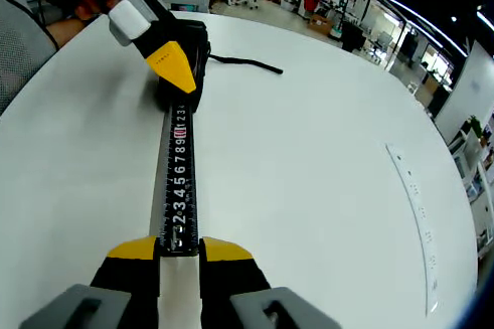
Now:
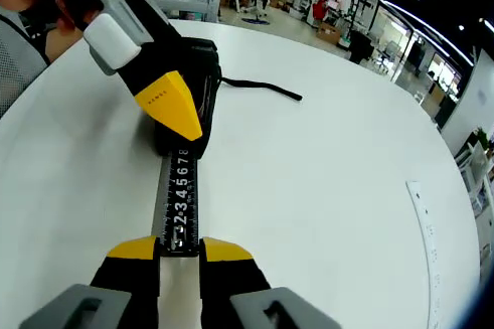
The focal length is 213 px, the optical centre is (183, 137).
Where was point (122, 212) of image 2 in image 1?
[135, 152]
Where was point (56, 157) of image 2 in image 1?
[75, 117]
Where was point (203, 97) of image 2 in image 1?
[196, 62]
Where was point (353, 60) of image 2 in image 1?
[345, 49]
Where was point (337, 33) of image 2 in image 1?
[328, 24]
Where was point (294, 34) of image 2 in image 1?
[285, 25]
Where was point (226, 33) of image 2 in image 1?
[217, 22]
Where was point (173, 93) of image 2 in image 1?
[174, 55]
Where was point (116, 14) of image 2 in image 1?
[133, 0]
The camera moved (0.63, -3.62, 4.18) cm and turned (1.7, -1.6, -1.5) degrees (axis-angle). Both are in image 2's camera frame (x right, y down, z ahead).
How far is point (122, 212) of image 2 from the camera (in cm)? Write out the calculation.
In image 1: (135, 152)
Lens distortion: too large to triangulate
Depth ≈ 14.1 cm
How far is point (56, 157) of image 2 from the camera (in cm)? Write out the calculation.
In image 1: (75, 117)
Lens distortion: too large to triangulate
Depth ≈ 16.8 cm
